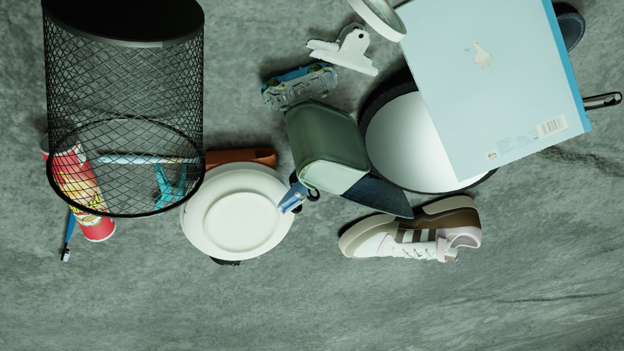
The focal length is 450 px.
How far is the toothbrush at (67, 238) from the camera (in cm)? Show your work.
Opposite edges: (73, 213), (64, 261)
Real size parallel to the image plane ~ 8.8 cm
Size in the image = sqrt((73 - 64)**2 + (261 - 213)**2) = 49 px
Depth = focal length * real size / size in the image = 450 * 8.8 / 49 = 80.8 cm
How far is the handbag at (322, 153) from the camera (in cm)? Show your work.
Opposite edges: (327, 105), (327, 192)
Real size parallel to the image plane ~ 12.5 cm
Size in the image = 192 - 105 = 87 px
Depth = focal length * real size / size in the image = 450 * 12.5 / 87 = 64.7 cm
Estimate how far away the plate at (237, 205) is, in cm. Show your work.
Opposite edges: (179, 214), (294, 214)
Real size parallel to the image plane ~ 17.8 cm
Size in the image = 294 - 179 = 115 px
Depth = focal length * real size / size in the image = 450 * 17.8 / 115 = 69.7 cm
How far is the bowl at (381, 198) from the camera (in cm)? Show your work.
Opposite edges: (344, 192), (413, 217)
Real size parallel to the image plane ~ 13.0 cm
Size in the image = sqrt((413 - 344)**2 + (217 - 192)**2) = 73 px
Depth = focal length * real size / size in the image = 450 * 13.0 / 73 = 80.1 cm
